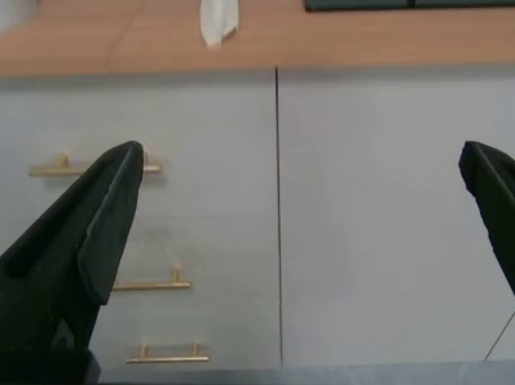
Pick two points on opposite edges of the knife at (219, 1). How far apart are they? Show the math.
Actual span ≈ 4.0 cm
Edges: (201, 1), (238, 1)
Span in the image = 238 − 201 = 37 px
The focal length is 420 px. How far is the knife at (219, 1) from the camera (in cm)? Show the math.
Depth = focal length × actual span ÷ span in the image = 420 × 4.0 ÷ 37 = 45.4 cm
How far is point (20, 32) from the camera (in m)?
0.425
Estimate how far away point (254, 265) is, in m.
0.610
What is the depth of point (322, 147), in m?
0.446
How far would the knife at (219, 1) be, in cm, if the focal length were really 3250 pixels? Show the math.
Depth = focal length × actual span ÷ span in the image = 3250 × 4.0 ÷ 37 = 351.4 cm
